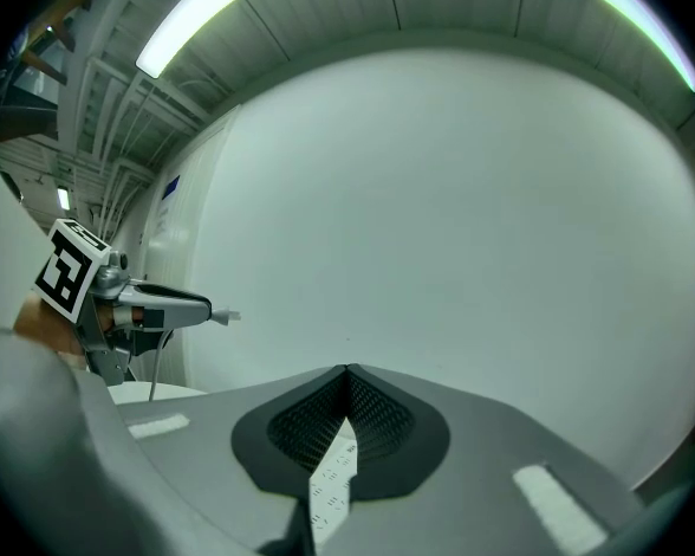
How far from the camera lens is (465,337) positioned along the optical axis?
295mm

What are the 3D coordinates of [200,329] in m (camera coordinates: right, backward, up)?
(-0.555, -0.548, -0.191)

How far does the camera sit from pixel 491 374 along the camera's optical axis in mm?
266

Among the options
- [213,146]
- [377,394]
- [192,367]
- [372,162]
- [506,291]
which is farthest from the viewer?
[213,146]

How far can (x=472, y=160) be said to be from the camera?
0.324 meters

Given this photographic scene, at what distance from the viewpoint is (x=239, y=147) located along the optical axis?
2.024 feet

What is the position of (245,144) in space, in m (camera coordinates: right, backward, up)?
(-0.438, -0.604, 0.571)

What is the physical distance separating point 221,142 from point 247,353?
101.6 cm

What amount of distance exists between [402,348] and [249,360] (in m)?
0.421

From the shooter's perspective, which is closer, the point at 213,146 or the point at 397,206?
the point at 397,206

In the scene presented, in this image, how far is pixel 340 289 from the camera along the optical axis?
1.271 ft

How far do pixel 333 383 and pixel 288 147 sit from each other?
67.4 centimetres

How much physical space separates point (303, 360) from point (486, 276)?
439 millimetres

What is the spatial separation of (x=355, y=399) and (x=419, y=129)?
573 mm

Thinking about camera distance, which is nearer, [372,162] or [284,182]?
[372,162]

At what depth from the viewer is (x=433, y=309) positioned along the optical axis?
32.2 cm

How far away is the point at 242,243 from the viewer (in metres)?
0.509

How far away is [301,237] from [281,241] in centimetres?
6.4

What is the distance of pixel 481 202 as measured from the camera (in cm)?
31.1

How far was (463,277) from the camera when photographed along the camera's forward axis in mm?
310

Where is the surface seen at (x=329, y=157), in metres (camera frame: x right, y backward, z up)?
(-0.052, -0.446, 0.336)

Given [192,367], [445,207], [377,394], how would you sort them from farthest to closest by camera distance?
[192,367], [445,207], [377,394]
